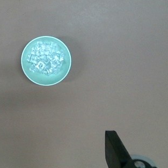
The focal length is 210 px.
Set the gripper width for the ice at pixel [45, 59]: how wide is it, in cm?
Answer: I'd estimate 10.5 cm.
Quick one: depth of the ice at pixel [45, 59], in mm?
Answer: The ice at pixel [45, 59] sits about 594 mm away.
